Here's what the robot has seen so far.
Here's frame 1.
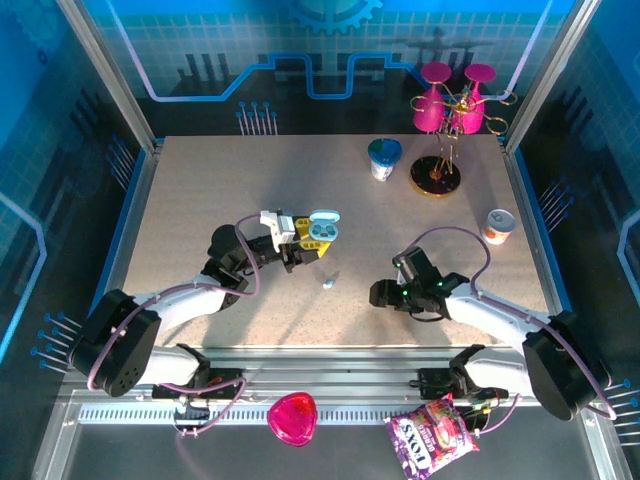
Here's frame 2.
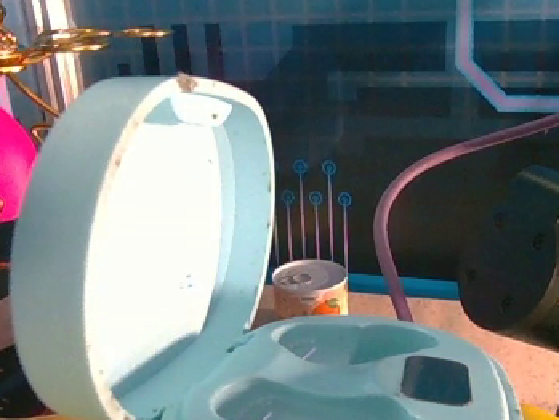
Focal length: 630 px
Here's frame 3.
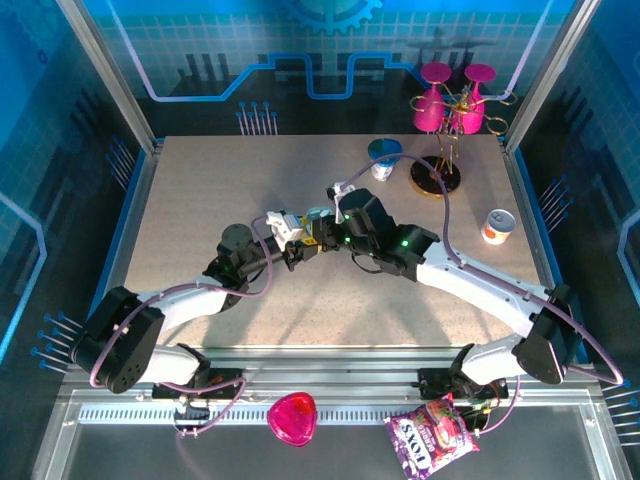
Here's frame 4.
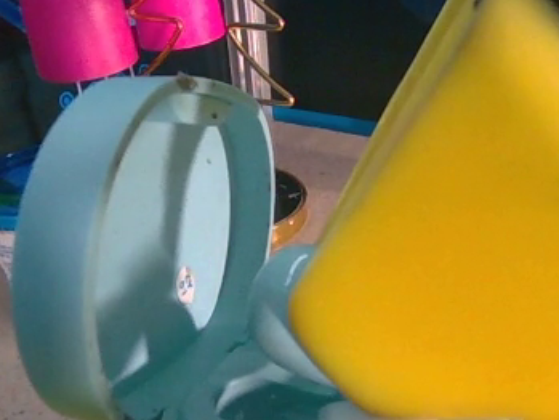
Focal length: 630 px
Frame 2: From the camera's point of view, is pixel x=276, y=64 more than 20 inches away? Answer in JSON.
{"answer": true}

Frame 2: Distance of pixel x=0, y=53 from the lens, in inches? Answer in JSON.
{"answer_in": 18.8}

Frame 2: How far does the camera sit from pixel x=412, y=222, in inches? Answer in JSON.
{"answer_in": 28.9}

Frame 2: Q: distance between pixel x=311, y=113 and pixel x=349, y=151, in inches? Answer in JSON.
{"answer_in": 2.5}

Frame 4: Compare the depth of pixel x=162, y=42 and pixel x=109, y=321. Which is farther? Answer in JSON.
{"answer": "pixel x=162, y=42"}

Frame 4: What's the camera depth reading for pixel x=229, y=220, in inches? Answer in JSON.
{"answer_in": 4.2}

